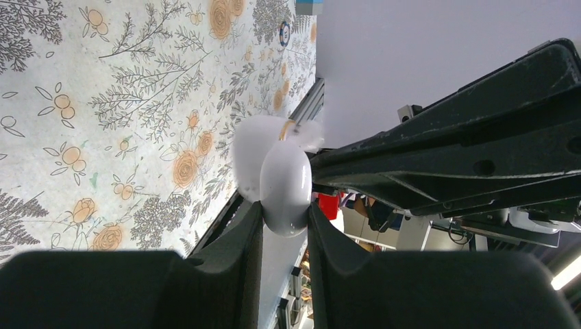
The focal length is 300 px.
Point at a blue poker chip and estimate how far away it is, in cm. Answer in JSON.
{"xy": [285, 27], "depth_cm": 49.5}
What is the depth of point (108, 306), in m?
0.030
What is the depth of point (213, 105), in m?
0.348
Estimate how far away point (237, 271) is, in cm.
7.0
